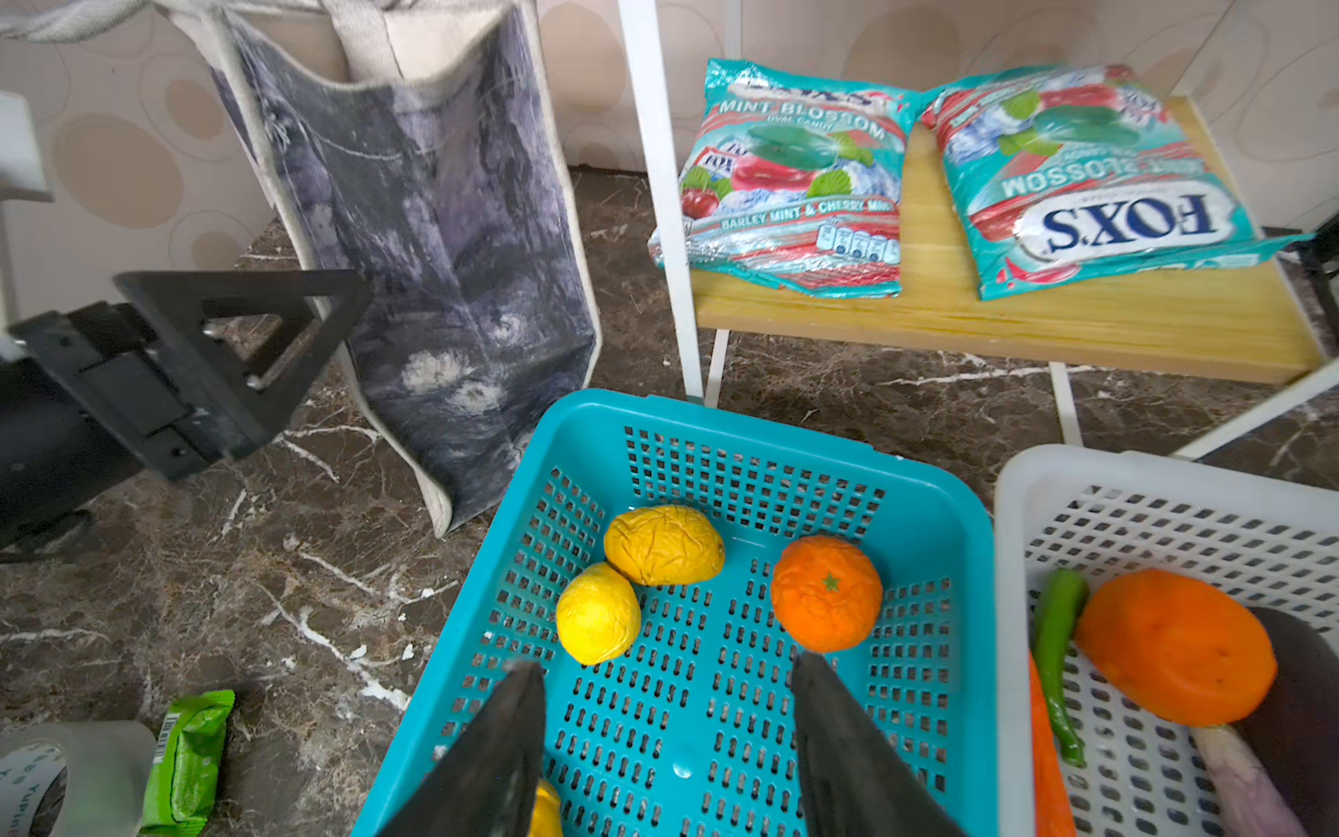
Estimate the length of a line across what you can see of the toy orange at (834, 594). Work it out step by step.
Real size: about 6.8 cm
Edge pixels: (770, 594), (883, 594)
Size in pixels = 883 - 770 = 113 px
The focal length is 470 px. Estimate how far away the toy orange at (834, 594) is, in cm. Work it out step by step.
Distance from the camera = focal length * real size / size in pixels = 470 * 6.8 / 113 = 28.3 cm
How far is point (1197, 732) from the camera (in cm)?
26.3
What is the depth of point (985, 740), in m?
0.203
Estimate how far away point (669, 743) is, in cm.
29.9
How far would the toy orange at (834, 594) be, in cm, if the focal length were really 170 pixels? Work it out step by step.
Distance from the camera = focal length * real size / size in pixels = 170 * 6.8 / 113 = 10.2 cm
